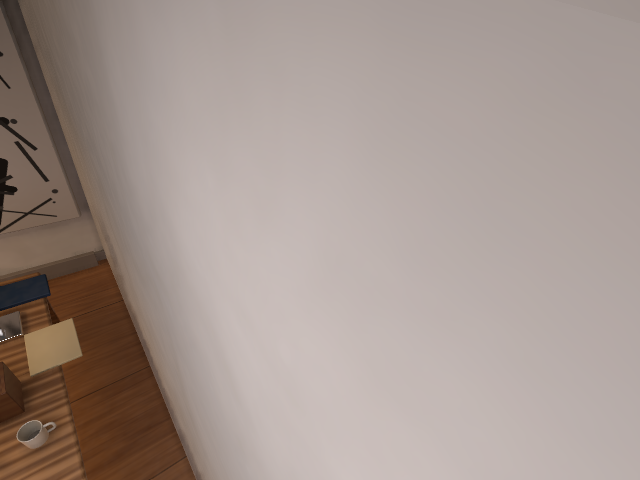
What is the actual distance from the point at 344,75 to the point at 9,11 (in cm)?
282.7

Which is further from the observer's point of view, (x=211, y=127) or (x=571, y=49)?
(x=211, y=127)

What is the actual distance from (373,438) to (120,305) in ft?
10.63

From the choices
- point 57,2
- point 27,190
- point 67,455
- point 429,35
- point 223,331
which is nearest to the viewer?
point 429,35

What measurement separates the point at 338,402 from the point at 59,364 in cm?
210.7

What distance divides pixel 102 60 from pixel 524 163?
0.54m

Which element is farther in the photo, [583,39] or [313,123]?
[313,123]

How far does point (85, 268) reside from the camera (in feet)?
10.08

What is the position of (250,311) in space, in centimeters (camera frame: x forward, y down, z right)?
(26.3, 5.6, -5.5)

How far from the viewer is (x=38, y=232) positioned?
272.4cm

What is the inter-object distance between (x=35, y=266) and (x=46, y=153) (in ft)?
3.72

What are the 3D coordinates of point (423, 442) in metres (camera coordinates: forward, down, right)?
(0.137, 0.083, 0.043)

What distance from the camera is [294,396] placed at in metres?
0.24

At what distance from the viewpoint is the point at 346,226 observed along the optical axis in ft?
0.44

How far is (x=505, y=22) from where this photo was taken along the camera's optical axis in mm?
71

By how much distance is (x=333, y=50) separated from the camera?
4.41 inches

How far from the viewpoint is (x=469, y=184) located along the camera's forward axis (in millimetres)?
88

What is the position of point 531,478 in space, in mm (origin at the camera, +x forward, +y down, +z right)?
(100, 72, 64)

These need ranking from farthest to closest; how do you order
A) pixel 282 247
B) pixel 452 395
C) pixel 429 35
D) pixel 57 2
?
1. pixel 57 2
2. pixel 282 247
3. pixel 452 395
4. pixel 429 35

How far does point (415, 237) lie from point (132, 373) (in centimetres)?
291.9

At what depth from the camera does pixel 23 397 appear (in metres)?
1.58

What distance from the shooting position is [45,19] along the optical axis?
35.56 inches
